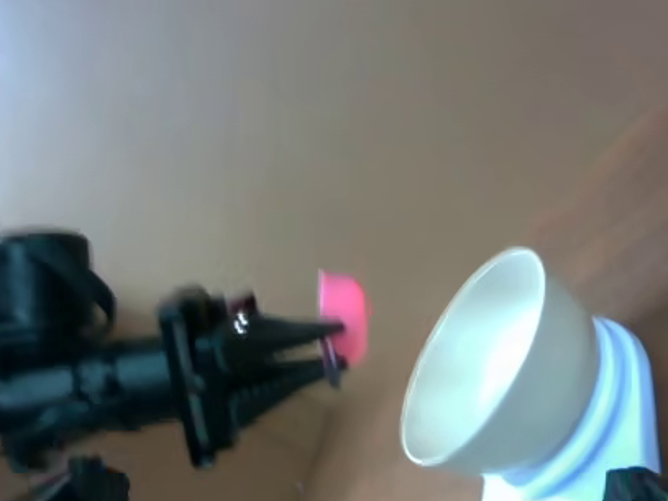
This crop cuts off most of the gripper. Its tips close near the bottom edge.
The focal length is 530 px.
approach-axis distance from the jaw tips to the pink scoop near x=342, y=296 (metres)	0.260
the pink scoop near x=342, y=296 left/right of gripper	left
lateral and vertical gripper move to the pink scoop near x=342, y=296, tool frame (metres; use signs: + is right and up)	[-0.017, -0.082]
